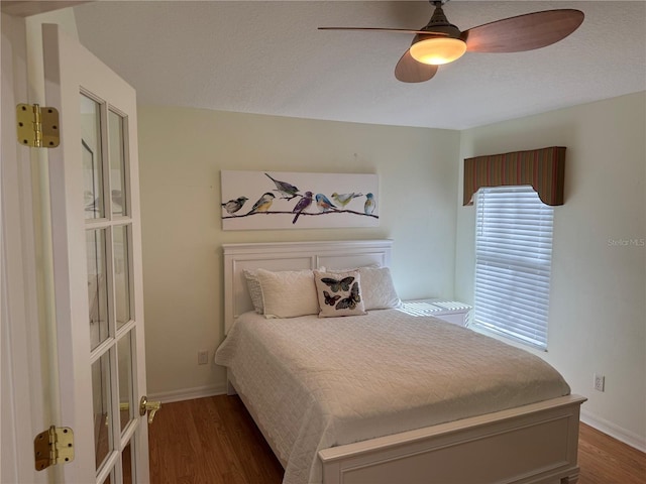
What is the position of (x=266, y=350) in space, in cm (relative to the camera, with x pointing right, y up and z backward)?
(-35, -67, -266)

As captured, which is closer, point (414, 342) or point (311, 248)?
point (414, 342)

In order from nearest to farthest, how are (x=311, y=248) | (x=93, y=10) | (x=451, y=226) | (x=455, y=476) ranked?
(x=93, y=10) → (x=455, y=476) → (x=311, y=248) → (x=451, y=226)

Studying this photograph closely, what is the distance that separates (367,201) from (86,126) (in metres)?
3.02

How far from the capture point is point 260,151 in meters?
3.59

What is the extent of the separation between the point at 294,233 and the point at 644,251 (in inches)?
98.5

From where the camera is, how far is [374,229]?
4.05 metres

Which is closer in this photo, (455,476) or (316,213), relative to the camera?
(455,476)

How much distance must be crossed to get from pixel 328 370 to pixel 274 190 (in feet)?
6.04

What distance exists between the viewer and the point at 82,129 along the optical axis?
1070mm

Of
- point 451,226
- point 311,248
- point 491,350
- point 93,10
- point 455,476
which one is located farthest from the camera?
point 451,226

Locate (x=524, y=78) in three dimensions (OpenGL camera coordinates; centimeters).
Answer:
(119, 97, -255)

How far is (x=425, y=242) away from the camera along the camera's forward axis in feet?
14.0

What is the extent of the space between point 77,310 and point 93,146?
448 mm

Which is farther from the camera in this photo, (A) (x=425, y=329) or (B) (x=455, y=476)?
(A) (x=425, y=329)

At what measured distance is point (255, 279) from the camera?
3.38m

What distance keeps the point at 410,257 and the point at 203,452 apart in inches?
98.0

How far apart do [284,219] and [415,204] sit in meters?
1.35

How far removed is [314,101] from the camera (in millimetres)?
3088

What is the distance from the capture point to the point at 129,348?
4.70 feet

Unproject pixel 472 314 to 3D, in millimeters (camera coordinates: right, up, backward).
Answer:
(1463, -705, -4211)

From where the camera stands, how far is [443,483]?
6.56 ft

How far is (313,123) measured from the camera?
3.74 m
